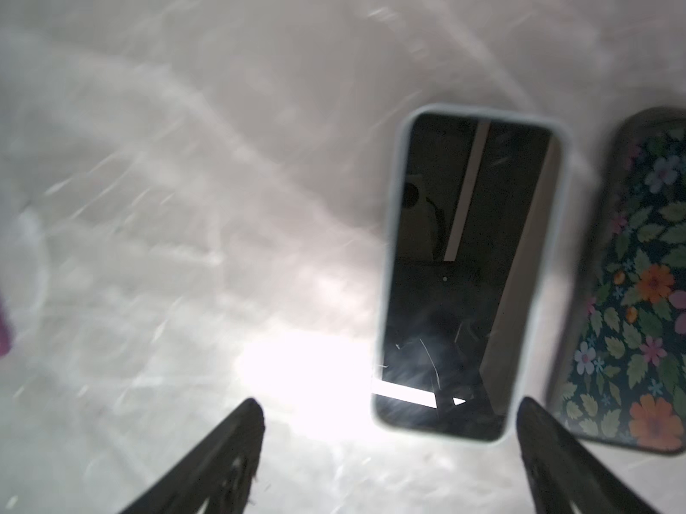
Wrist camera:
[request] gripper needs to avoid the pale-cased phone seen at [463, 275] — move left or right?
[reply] Left
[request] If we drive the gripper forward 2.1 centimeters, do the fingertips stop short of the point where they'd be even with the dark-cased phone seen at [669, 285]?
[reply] Yes
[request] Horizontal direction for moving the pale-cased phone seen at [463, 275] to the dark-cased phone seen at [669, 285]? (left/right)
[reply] Right
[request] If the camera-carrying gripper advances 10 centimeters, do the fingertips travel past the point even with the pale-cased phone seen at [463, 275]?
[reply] Yes
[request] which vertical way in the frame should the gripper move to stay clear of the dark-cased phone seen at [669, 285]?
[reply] Down
